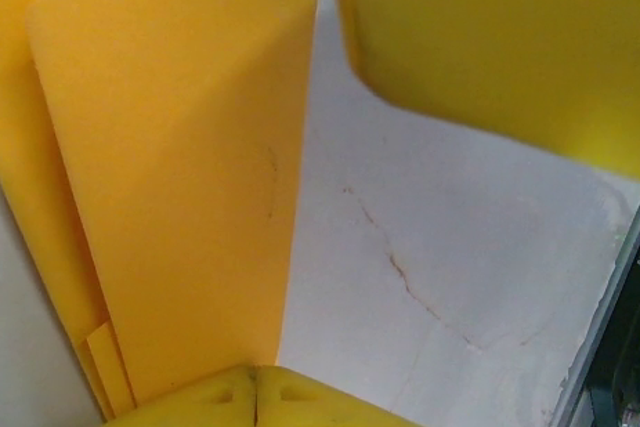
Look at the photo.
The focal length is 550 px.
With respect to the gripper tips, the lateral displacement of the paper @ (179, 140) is 0.011 m left.
